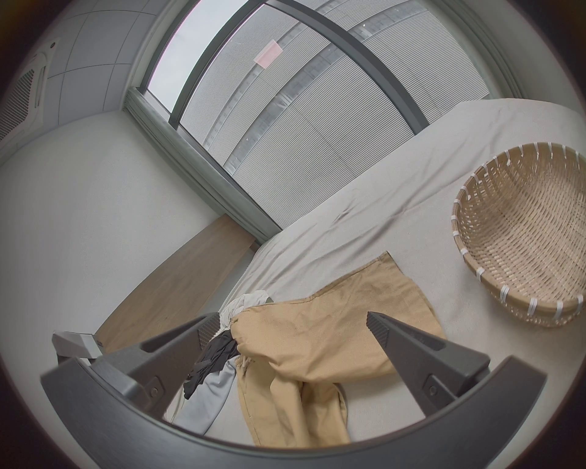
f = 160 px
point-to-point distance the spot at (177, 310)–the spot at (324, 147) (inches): 57.2
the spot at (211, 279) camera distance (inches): 40.4
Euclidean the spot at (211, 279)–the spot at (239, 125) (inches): 48.4
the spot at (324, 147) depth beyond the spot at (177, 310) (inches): 11.2
